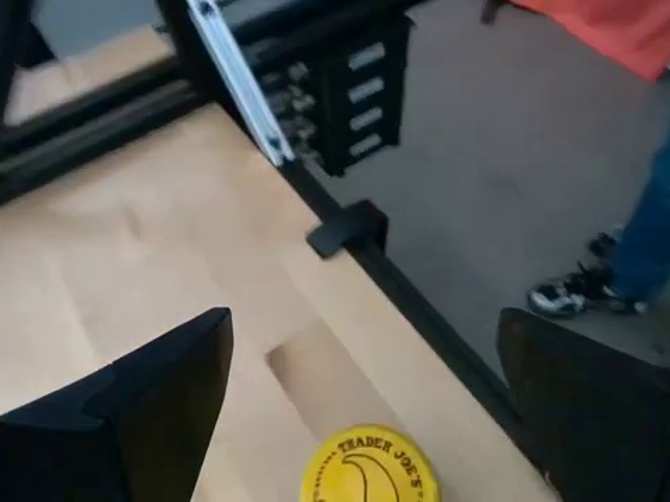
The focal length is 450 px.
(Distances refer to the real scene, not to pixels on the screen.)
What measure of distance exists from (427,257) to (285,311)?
989 mm

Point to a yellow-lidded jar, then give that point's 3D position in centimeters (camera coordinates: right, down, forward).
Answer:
[371, 465], at (1.3, 7.4, 15.5)

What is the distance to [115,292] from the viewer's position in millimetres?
327

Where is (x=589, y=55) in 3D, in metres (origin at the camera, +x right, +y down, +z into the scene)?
(0.926, -0.713, 1.659)

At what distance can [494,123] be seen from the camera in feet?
4.937

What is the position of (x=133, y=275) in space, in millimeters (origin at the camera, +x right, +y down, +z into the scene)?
(-151, 18, 334)

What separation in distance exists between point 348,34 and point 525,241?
3.149ft

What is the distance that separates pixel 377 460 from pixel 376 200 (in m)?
1.238

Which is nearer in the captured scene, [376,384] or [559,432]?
[559,432]

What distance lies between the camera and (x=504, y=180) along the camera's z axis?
4.509 ft

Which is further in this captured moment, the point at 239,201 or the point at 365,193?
the point at 365,193

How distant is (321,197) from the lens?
36.3 cm

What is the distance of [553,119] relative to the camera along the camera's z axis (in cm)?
149.4

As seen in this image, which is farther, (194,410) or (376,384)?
(376,384)

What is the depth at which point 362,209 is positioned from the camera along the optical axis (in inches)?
13.55

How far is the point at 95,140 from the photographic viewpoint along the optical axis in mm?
400

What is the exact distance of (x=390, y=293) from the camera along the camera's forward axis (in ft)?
1.024

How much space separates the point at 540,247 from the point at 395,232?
0.396 meters
